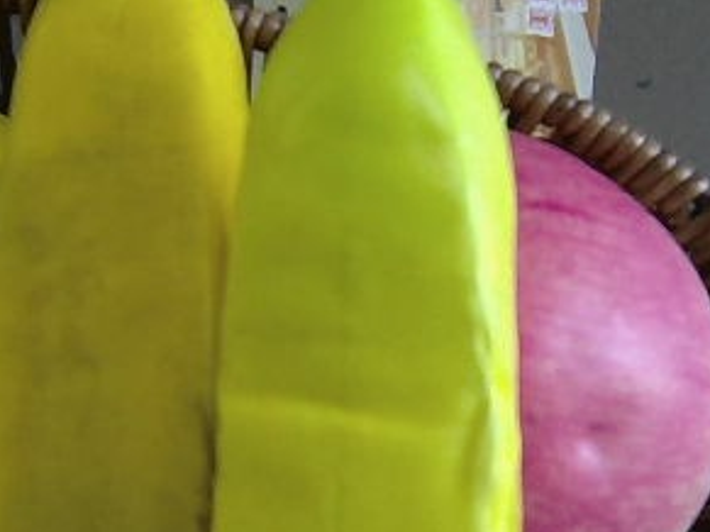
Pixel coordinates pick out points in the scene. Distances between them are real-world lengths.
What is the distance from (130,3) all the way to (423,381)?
0.07 meters

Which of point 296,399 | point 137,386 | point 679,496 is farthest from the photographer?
point 679,496

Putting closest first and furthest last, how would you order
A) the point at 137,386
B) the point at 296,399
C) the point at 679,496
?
the point at 296,399 < the point at 137,386 < the point at 679,496

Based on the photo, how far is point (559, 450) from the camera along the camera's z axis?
154 millimetres

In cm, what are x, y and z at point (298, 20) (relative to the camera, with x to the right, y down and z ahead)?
(-0.7, -2.8, 13.4)

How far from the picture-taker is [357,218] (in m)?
0.12

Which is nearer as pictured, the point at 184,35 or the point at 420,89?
the point at 420,89

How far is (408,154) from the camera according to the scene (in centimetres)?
11.8

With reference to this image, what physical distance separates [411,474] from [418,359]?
0.038 feet

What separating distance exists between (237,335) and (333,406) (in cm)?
1.4

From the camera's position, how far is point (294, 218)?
0.395 feet

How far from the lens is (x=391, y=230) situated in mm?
116

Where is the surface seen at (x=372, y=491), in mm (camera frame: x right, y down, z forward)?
(2, 22, 110)

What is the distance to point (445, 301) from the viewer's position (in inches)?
4.50

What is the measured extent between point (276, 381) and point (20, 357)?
41 millimetres

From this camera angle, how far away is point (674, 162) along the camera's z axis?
0.20 meters

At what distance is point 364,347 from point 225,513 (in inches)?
0.91

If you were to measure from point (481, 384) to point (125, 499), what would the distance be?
4.8cm

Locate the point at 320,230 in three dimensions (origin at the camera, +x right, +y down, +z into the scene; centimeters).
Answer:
(-0.4, -0.4, 11.8)

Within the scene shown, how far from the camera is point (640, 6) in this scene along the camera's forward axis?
247 millimetres

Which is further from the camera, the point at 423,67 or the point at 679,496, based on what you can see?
the point at 679,496

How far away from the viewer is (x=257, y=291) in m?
0.12
